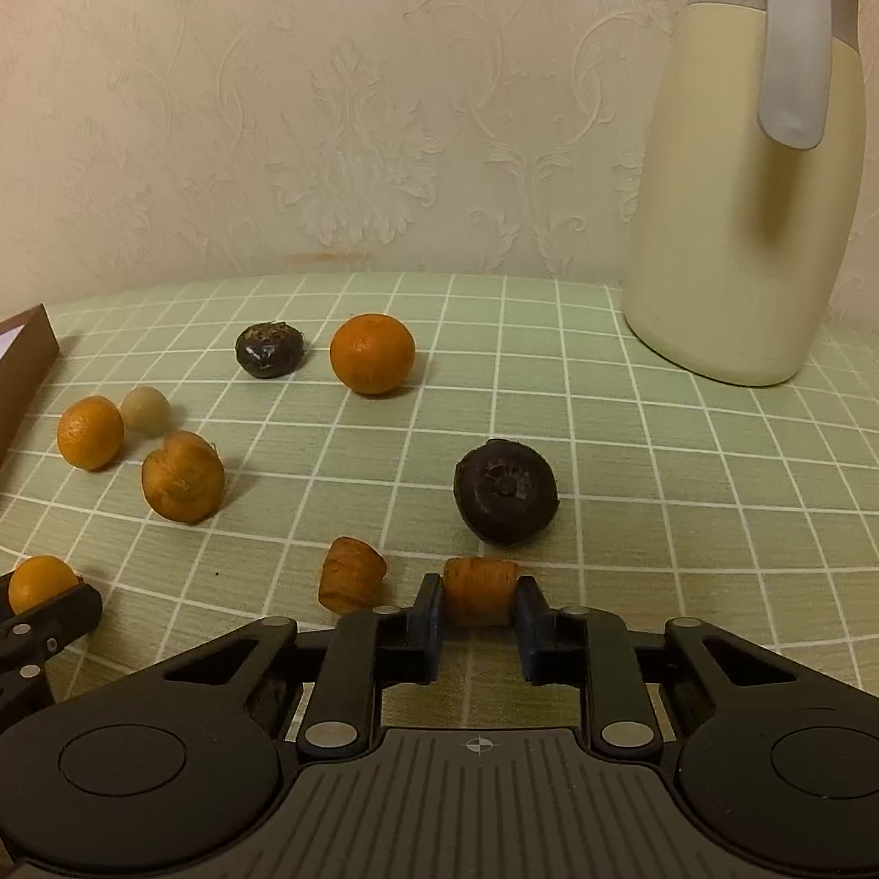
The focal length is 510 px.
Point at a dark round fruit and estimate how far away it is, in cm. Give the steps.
Position in the image: (505, 489)
Edges: (476, 447), (535, 536)
Apparent span = √((535 − 476)² + (536 − 447)²) = 107 px
True span ≈ 4.0 cm
Depth = focal length × true span / apparent span = 510 × 4.0 / 107 = 19.1 cm
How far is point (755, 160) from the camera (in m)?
0.181
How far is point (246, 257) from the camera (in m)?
0.382
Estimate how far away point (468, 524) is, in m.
0.189
